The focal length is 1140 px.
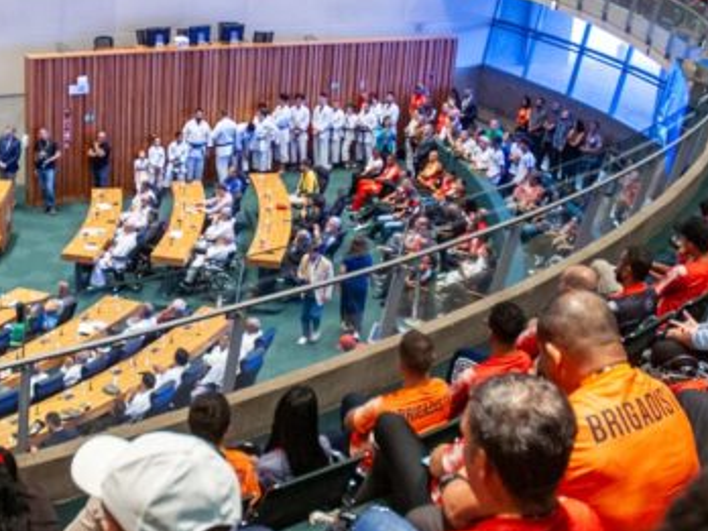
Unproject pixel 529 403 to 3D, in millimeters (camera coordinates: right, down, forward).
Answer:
(336, 267, 2231)

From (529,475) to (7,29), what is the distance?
16802 mm

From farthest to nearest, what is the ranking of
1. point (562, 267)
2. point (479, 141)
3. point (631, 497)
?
point (479, 141) > point (562, 267) > point (631, 497)

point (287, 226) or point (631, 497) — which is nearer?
point (631, 497)

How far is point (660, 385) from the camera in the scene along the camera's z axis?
9.63 feet

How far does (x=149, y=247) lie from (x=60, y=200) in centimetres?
466

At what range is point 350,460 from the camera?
413 cm

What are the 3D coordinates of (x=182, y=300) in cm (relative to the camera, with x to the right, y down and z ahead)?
(-130, 26, 852)

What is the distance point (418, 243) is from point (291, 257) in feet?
3.08

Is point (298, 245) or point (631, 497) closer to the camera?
point (631, 497)

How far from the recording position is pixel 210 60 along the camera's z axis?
757 inches

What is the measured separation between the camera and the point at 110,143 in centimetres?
1831

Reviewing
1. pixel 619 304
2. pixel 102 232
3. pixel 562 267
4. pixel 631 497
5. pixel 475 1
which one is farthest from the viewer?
pixel 475 1

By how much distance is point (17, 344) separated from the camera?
7.29 m

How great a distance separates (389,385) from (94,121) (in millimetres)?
12973

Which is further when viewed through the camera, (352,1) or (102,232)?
(352,1)

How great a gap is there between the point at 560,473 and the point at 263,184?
52.0 feet

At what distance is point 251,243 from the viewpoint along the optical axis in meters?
14.9

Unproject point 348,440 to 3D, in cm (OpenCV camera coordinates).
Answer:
(-2, 73, 476)

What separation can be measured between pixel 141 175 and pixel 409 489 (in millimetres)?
14485

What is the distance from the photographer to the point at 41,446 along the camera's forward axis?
5340mm

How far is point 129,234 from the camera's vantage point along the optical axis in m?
13.8

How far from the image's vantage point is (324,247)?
9201 millimetres
